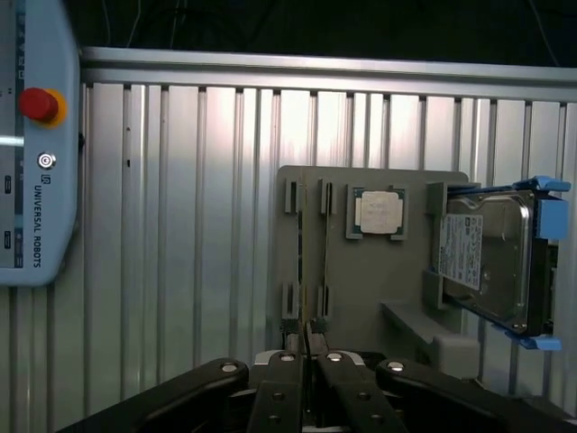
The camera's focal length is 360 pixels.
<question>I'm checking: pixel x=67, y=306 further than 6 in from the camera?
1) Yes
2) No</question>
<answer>1</answer>
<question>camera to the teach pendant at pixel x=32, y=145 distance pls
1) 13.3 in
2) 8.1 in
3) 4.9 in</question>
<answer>1</answer>
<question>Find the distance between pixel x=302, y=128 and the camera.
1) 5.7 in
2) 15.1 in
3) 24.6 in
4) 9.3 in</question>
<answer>2</answer>
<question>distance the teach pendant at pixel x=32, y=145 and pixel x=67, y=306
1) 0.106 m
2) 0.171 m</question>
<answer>2</answer>
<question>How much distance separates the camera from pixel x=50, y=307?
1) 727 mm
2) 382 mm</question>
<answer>2</answer>
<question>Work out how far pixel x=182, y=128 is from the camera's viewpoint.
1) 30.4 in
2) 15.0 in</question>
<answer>2</answer>
